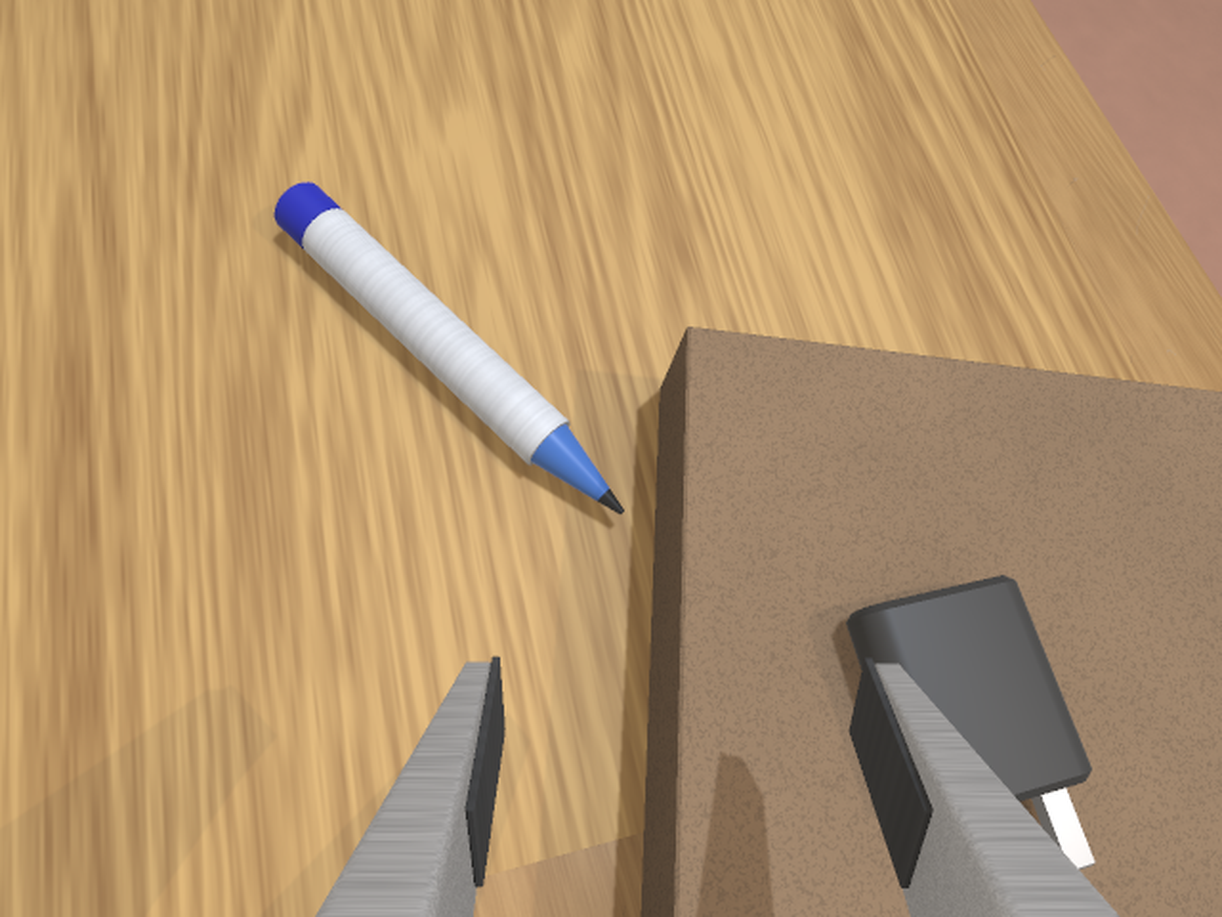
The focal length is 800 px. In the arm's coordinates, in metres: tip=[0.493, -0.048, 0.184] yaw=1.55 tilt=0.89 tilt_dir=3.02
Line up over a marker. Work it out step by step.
Marker: at (440, 339)
Spot straight below the gripper: (610, 722)
Offset right in the image ≈ -0.052 m
Offset up in the image ≈ 0.103 m
Image right, in the arm's axes = (cos(yaw), sin(yaw)) = (cos(1.55), sin(1.55)) = (0.021, 1.000)
Image up, in the arm's axes = (-sin(yaw), cos(yaw)) = (-1.000, 0.021)
Move = offset right * image right + offset up * image up = -0.052 * (0.021, 1.000) + 0.103 * (-1.000, 0.021) = (-0.104, -0.050) m
Target = tip + move = (0.493, -0.048) + (-0.104, -0.050) = (0.389, -0.098) m
Length of the move = sqrt((-0.104)^2 + (-0.050)^2) = 0.115 m
Lined up before moving (within 0.02 m)? 0.115 >= 0.02, so no
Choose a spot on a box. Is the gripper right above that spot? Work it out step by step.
Box: at (892, 511)
Spot straight below the gripper: (610, 722)
Offset right in the image ≈ 0.067 m
Offset up in the image ≈ 0.049 m
Image right, in the arm's axes = (cos(yaw), sin(yaw)) = (cos(1.55), sin(1.55)) = (0.021, 1.000)
Image up, in the arm's axes = (-sin(yaw), cos(yaw)) = (-1.000, 0.021)
Move = offset right * image right + offset up * image up = 0.067 * (0.021, 1.000) + 0.049 * (-1.000, 0.021) = (-0.048, 0.068) m
Target = tip + move = (0.493, -0.048) + (-0.048, 0.068) = (0.445, 0.020) m
Length of the move = sqrt((-0.048)^2 + 0.068^2) = 0.083 m
Lined up (within 0.02 m)? 0.083 >= 0.02, so no
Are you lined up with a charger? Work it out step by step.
Charger: at (988, 690)
Spot straight below the gripper: (610, 722)
Offset right in the image ≈ 0.075 m
Offset up in the image ≈ 0.005 m
Image right, in the arm's axes = (cos(yaw), sin(yaw)) = (cos(1.55), sin(1.55)) = (0.021, 1.000)
Image up, in the arm's axes = (-sin(yaw), cos(yaw)) = (-1.000, 0.021)
Move = offset right * image right + offset up * image up = 0.075 * (0.021, 1.000) + 0.005 * (-1.000, 0.021) = (-0.003, 0.075) m
Target = tip + move = (0.493, -0.048) + (-0.003, 0.075) = (0.490, 0.027) m
Length of the move = sqrt((-0.003)^2 + 0.075^2) = 0.075 m
Lined up (within 0.02 m)? 0.075 >= 0.02, so no
